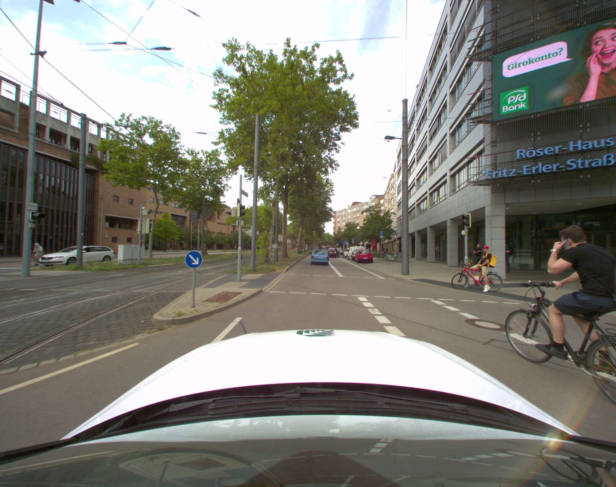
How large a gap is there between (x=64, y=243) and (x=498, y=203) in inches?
1778

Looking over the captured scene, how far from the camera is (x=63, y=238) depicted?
29.6 meters

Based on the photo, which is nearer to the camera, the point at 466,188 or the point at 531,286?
the point at 531,286

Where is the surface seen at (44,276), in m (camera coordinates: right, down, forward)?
(-13.46, 1.68, 11.58)

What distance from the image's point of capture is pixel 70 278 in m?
11.2

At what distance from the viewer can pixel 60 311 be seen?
573cm

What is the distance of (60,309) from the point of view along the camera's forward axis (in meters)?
5.92

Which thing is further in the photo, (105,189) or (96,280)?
(105,189)

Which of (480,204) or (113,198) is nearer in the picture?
(480,204)

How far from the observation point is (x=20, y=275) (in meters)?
11.7

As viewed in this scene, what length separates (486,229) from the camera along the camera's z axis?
41.0 feet

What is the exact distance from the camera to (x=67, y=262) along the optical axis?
16246 mm

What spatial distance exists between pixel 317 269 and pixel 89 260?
1765 centimetres

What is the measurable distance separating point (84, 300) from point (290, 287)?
20.3ft

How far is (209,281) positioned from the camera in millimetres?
10532

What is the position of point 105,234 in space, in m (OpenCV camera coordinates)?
(-32.27, -1.25, 35.97)

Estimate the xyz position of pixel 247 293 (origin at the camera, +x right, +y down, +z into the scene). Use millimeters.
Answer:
(-1998, 1555, 7077)

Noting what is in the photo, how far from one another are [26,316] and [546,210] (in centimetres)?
2232

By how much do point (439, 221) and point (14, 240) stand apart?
43.4 metres

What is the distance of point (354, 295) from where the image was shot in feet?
25.2

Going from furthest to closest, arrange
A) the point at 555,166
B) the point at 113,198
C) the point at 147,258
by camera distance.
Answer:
the point at 113,198
the point at 147,258
the point at 555,166

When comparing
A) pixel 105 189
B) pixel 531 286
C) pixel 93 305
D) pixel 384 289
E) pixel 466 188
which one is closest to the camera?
pixel 531 286

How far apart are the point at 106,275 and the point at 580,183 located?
23.8 metres
